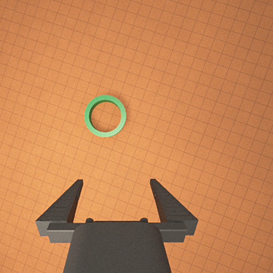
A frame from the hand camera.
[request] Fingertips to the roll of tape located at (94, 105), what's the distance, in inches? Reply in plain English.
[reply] About 10 inches.
